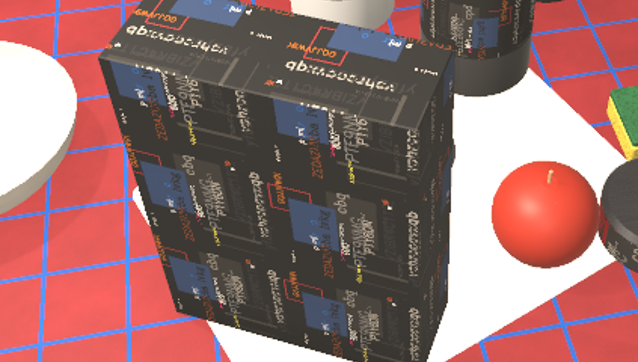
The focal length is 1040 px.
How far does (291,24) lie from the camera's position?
525mm

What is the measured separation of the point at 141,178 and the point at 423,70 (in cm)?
18.1

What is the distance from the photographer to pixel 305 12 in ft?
2.783

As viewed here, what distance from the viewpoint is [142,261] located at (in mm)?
721

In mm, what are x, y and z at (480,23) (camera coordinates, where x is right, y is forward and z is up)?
(116, 739, 114)

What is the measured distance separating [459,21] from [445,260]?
0.201 m

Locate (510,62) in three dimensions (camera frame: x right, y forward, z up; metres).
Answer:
(0.145, 0.777, 0.090)

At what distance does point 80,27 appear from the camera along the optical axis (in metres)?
0.883

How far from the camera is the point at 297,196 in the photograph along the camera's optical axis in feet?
1.788

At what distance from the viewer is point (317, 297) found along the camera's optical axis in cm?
61.3

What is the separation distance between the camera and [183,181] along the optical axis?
57.4 cm

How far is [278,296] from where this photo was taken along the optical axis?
24.74 inches
